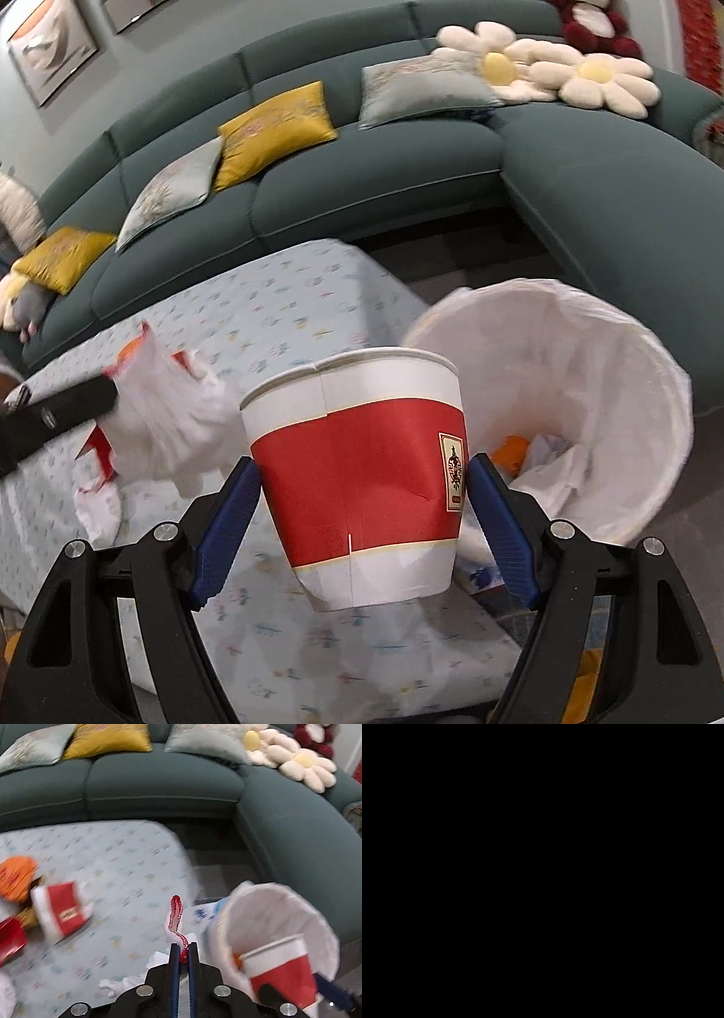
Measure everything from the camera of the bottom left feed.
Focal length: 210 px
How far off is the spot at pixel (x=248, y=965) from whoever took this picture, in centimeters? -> Roughly 15.5 cm
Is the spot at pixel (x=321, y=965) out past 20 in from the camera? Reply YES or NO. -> NO
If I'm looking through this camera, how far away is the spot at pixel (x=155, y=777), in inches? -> Roughly 32.7 in
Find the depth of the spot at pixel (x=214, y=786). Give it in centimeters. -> Roughly 89.9 cm
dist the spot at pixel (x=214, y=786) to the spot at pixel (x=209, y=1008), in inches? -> Roughly 37.3 in
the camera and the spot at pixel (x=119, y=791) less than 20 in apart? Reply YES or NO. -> NO
